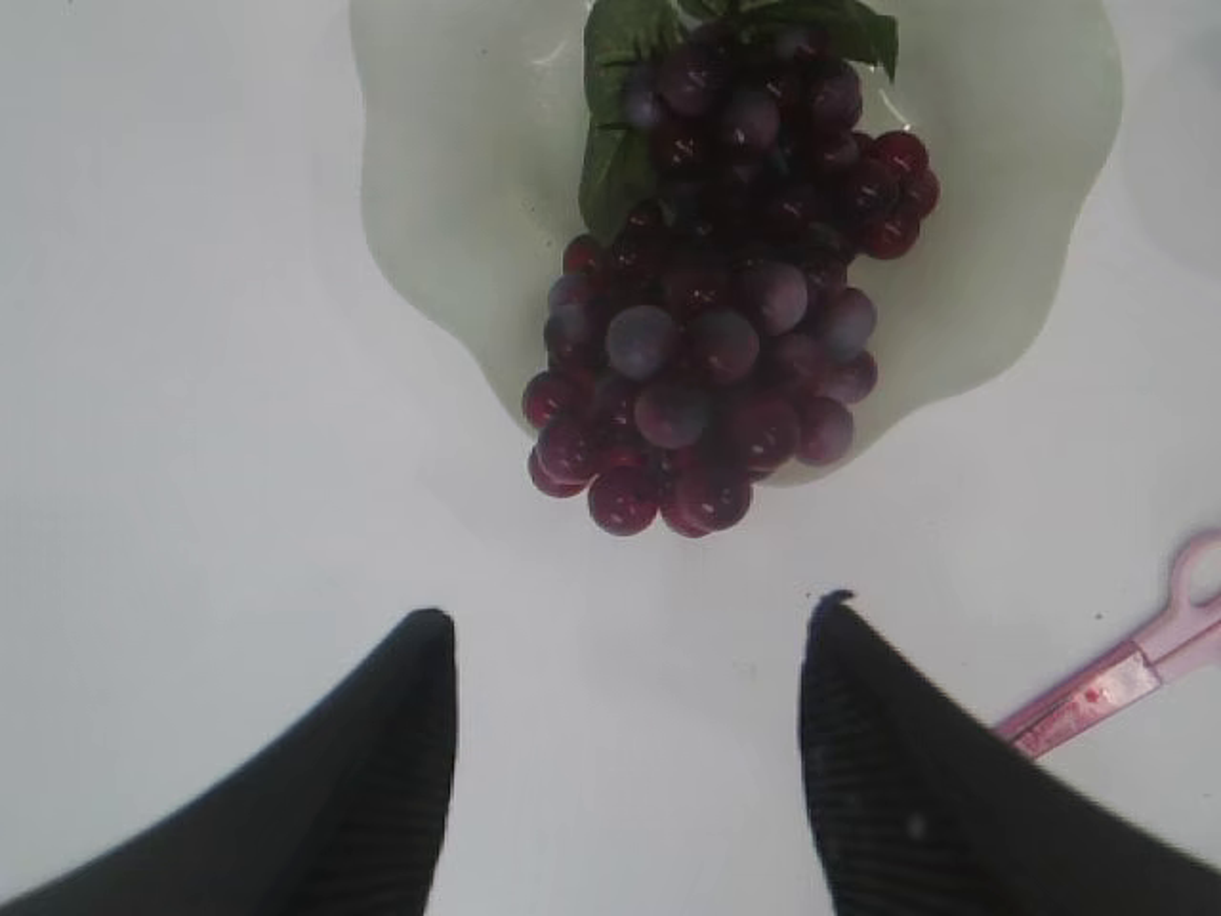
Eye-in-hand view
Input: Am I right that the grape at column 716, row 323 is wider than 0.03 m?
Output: No
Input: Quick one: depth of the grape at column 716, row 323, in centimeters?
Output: Approximately 22.5 cm.
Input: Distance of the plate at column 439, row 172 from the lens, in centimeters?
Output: Looks like 28.7 cm.
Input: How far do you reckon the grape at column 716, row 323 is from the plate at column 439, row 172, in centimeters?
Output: Just about 11.2 cm.
